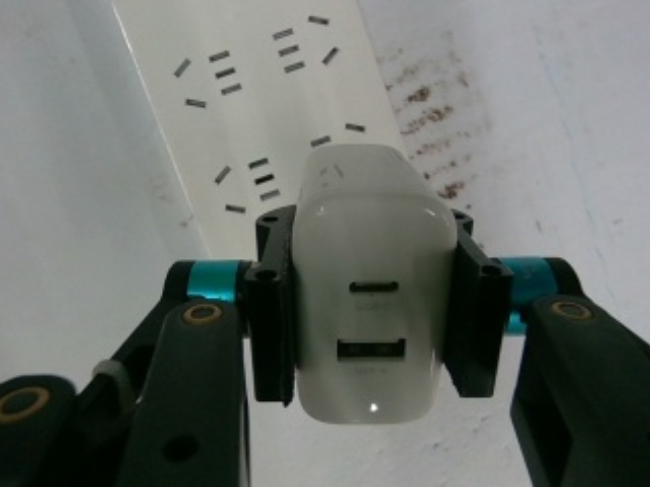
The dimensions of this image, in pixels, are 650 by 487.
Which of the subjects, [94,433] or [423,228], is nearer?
[94,433]

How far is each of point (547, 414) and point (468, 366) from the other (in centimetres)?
1.8

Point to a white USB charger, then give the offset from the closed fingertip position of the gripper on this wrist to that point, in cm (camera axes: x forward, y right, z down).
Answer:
(372, 335), offset (-2.1, 0.3, 1.1)

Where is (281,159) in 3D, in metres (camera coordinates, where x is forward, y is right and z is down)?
(0.168, -0.017, -0.032)

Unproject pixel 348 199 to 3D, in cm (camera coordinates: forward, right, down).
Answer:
(8.6, 0.4, -0.8)

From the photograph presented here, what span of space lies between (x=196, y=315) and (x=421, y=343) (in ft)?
0.154

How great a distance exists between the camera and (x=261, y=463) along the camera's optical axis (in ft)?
0.689

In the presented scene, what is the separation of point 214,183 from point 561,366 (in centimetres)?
13.4

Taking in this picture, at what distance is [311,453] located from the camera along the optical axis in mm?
212

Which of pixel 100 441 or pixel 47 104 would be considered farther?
pixel 47 104

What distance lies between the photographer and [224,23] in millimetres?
161

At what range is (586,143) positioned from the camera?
0.677 ft

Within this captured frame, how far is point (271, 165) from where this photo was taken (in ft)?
0.551

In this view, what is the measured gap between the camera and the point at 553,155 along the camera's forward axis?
0.675 feet

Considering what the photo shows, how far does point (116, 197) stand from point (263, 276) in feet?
0.449

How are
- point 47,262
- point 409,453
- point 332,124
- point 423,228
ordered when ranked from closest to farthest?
point 423,228
point 332,124
point 47,262
point 409,453

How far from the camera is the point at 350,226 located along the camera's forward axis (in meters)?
0.086

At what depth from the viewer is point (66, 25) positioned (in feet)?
0.597
